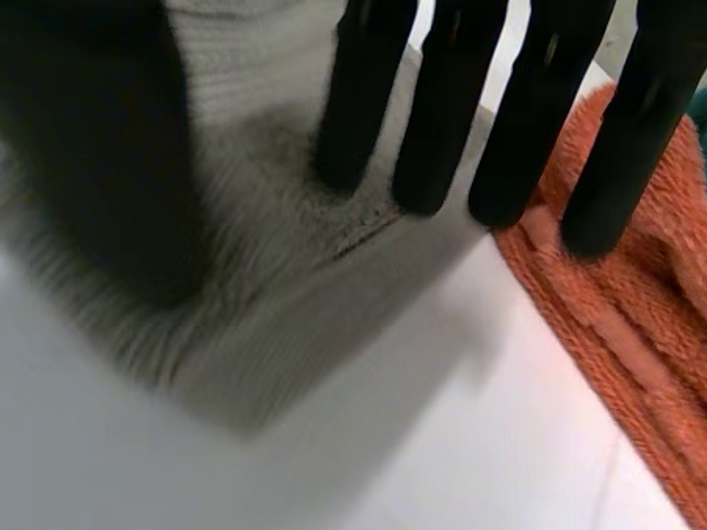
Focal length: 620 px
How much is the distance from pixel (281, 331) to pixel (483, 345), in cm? 7.3 cm
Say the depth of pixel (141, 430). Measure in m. 0.114 m
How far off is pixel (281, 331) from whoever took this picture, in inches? 5.8 in
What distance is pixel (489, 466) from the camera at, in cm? 16.1 cm
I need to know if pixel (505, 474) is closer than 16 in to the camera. yep
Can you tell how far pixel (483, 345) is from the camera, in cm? 19.2 cm
